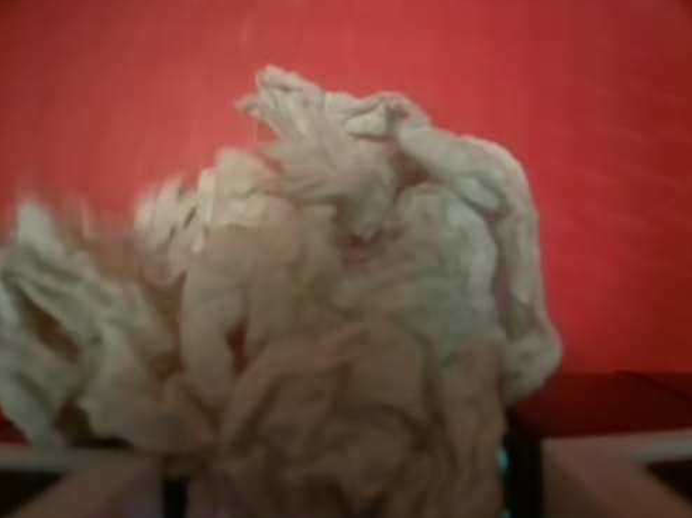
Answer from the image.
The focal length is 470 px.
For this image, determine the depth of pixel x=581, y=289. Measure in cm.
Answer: 9.3
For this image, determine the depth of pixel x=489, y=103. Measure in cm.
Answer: 9.2
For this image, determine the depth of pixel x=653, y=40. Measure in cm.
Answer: 9.6
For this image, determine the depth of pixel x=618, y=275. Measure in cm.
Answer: 9.4
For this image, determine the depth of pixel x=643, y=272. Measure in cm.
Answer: 9.5
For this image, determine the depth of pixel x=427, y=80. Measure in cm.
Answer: 9.0
